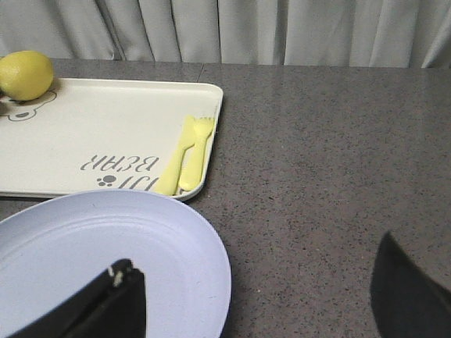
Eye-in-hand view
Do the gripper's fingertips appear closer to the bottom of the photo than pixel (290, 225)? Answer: yes
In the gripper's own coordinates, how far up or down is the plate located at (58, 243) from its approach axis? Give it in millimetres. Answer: down 107 millimetres
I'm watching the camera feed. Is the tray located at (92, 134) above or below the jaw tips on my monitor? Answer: above
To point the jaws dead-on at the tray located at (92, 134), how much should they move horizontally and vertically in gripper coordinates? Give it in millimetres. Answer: left 204 millimetres / down 50 millimetres
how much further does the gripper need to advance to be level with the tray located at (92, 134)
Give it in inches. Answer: approximately 15.1 inches
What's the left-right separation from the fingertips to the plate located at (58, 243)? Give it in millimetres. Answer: left 174 millimetres
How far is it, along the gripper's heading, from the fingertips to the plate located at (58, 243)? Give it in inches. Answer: approximately 8.1 inches
